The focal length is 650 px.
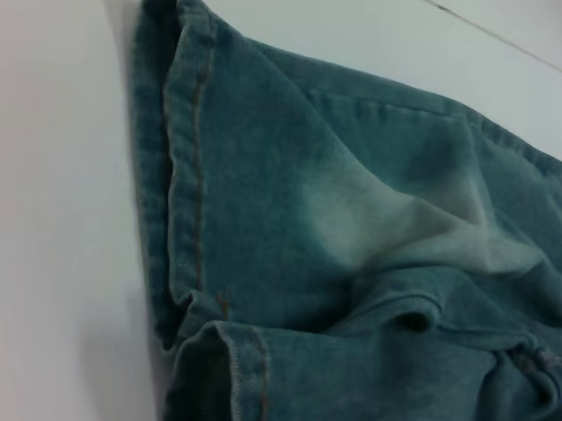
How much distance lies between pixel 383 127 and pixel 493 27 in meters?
0.307

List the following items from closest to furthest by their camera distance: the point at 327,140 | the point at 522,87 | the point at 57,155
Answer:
the point at 57,155 → the point at 327,140 → the point at 522,87

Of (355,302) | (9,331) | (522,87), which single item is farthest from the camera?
(522,87)

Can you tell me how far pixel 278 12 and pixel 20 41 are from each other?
178 millimetres

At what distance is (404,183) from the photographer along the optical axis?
384mm

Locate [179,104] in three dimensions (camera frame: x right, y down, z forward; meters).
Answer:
(-0.045, -0.046, 0.287)

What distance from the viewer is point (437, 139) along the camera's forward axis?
0.423 metres

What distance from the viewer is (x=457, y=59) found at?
543 mm

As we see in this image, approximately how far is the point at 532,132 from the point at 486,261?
27.0 centimetres

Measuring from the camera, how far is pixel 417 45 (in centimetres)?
50.3

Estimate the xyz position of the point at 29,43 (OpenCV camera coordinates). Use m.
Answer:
(-0.098, -0.065, 0.254)

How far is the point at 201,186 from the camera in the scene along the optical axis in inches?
10.85

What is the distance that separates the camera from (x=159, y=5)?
29.5 cm

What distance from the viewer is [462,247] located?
0.339 metres

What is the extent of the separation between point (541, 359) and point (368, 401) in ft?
0.425

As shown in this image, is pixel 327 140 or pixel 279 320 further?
pixel 327 140

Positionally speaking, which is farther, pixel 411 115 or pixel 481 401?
pixel 411 115

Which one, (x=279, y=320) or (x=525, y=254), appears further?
(x=525, y=254)

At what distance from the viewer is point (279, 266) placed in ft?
0.946

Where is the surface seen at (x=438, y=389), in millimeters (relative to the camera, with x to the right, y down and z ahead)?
(67, 76, 283)

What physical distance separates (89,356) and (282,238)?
0.368ft

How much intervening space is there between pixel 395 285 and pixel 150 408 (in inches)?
4.58

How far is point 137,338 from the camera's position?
22.7 centimetres
